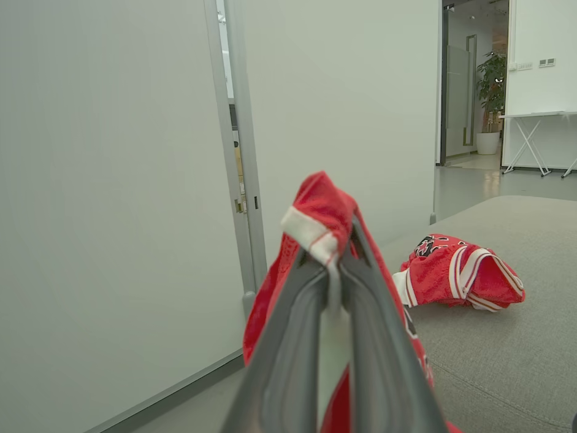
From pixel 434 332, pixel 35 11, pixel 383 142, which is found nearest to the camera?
pixel 434 332

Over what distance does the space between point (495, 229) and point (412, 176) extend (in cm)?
54.9

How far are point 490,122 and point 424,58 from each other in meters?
4.46

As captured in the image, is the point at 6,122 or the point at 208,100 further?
the point at 208,100

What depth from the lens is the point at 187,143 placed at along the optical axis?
70.3 centimetres

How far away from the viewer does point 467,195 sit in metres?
2.76

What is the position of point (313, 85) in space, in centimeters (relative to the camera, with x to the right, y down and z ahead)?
(7.3, -38.9, 87.1)

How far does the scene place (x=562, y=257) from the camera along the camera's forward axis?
0.57m

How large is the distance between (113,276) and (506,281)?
728 millimetres

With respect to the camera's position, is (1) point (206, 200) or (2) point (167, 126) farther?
(1) point (206, 200)

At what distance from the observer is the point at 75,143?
1.927 ft

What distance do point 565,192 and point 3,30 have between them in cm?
368.0

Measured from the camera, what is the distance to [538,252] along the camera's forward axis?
1.967ft

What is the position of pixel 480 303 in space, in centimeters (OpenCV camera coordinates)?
(29.8, 13.7, 43.5)

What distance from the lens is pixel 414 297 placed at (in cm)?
45.4

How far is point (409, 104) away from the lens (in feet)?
3.81

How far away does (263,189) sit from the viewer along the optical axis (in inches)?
32.86

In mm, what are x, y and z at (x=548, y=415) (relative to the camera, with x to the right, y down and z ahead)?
(300, 233, 307)

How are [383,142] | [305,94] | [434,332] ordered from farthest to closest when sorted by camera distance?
[383,142], [305,94], [434,332]

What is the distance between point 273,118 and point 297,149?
116 mm

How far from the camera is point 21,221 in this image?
56.2 cm

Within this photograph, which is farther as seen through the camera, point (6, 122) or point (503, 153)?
point (503, 153)

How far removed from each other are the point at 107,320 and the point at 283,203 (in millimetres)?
490
